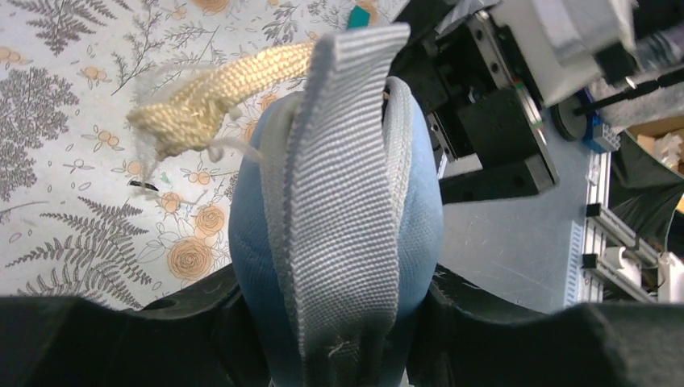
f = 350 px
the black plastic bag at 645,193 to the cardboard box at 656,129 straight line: 188.7 centimeters
